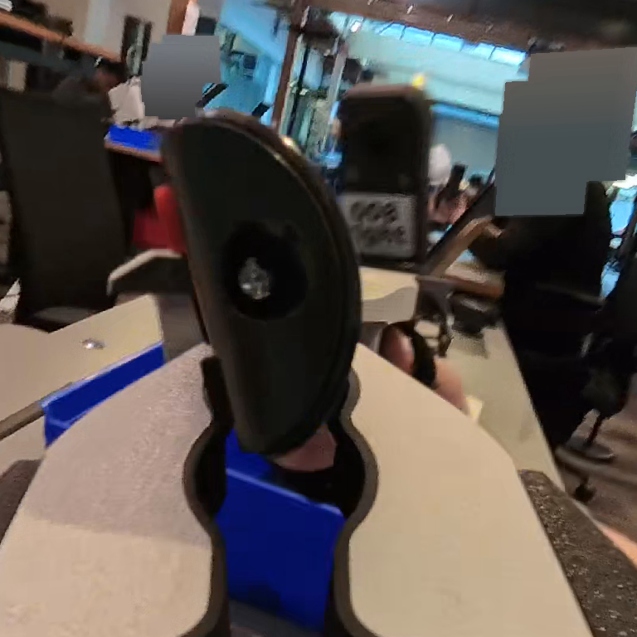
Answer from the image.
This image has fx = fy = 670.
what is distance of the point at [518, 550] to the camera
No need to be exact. 8 centimetres.
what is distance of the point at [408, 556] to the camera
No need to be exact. 8 centimetres.
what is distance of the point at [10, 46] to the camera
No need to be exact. 246 centimetres.
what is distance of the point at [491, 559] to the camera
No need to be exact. 8 centimetres.
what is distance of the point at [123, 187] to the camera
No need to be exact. 455 centimetres.
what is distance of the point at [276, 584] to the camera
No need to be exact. 44 centimetres.
